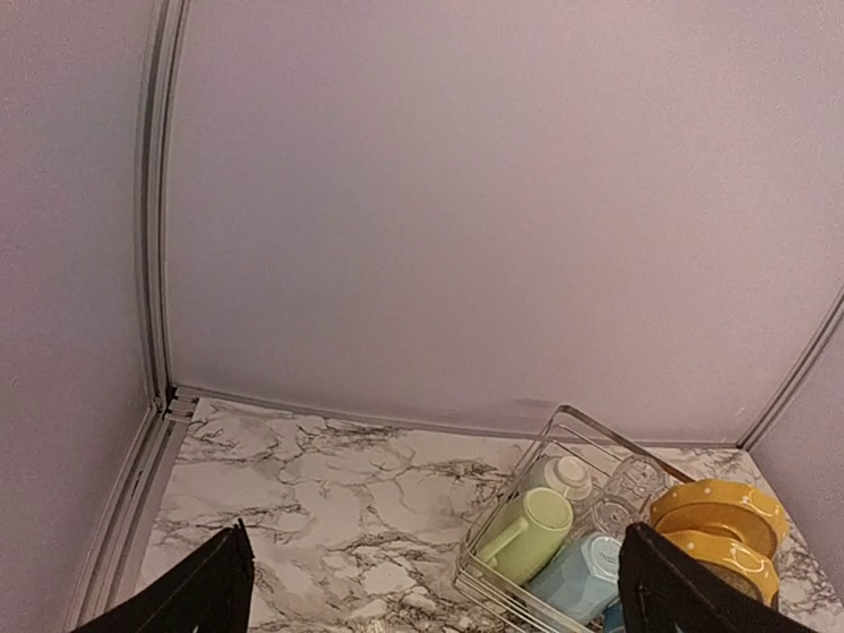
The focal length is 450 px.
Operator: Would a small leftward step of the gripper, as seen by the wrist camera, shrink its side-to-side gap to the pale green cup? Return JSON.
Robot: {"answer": "no"}
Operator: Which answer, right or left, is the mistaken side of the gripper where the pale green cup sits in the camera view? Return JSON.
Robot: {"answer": "left"}
